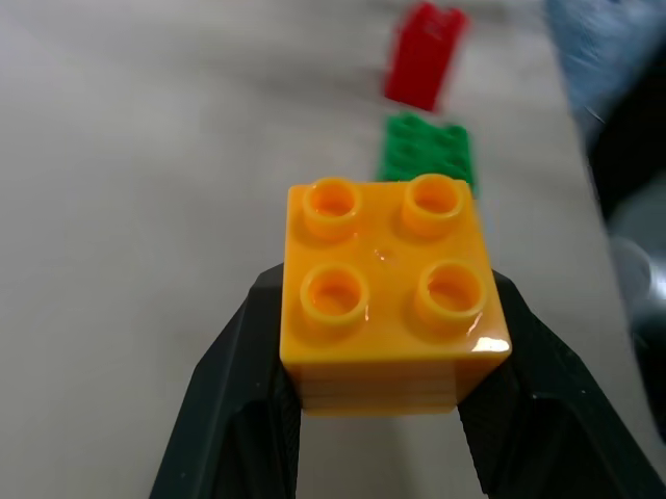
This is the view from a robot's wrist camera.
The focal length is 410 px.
distance from the yellow-orange cube located at column 390, row 294 to point column 524, row 341? Spell it out.
Two centimetres

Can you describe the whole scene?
Two black gripper fingers hold a yellow-orange toy block with four round hollow studs on top. Behind it, a green block and a red block sit out of focus on a light grey surface. Blurry blue and dark shapes are visible along the right side.

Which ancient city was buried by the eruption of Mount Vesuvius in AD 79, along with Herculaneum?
Pompeii was buried by that eruption.

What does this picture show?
A yellow-orange toy building block is held between two dark gripper fingers above a pale surface, with a green block and a red block behind it.

Find which of point column 387, row 256 and point column 401, row 121 lies farther from the camera.
Point column 401, row 121

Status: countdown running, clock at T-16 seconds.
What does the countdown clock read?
The countdown clock reads T-16 seconds.

I'd like the distance from the camera to point column 406, row 233. Spell it out.
Seven centimetres

